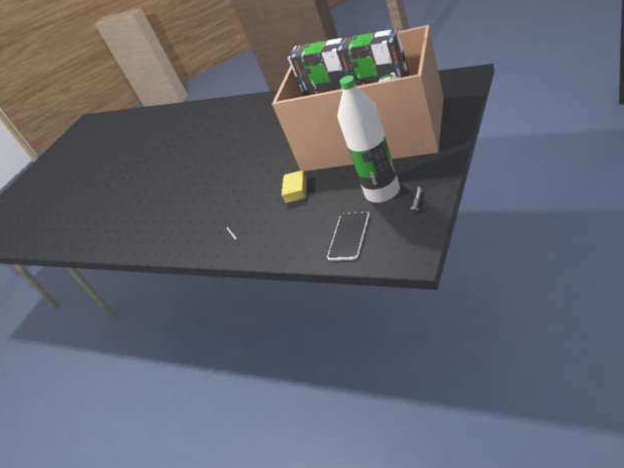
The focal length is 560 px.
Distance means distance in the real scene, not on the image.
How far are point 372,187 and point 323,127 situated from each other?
229 millimetres

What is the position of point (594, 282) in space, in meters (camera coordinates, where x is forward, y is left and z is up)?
(1.776, -0.893, -0.155)

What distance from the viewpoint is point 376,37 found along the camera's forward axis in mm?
1388

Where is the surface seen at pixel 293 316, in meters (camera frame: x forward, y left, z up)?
(2.096, 0.070, -0.307)

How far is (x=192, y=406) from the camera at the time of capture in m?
1.943

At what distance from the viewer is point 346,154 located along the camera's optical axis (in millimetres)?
1493

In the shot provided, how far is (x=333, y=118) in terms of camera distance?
1421mm

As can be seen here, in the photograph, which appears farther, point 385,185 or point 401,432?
point 401,432

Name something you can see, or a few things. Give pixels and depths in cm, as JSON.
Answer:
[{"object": "sponge", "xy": [295, 188], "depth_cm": 145.4}, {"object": "bottle", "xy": [367, 143], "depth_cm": 124.8}, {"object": "phone", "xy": [348, 236], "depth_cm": 129.4}]

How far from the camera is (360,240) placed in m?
1.271

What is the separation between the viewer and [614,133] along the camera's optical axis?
2.242m

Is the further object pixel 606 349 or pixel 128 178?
pixel 128 178

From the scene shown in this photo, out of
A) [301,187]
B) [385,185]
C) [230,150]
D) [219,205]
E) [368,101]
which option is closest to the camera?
[368,101]

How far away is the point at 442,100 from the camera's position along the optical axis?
1.582 m

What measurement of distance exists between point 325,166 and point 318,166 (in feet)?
0.066

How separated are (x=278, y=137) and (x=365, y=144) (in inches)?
21.84

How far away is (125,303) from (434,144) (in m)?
1.645

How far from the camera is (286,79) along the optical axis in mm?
1511
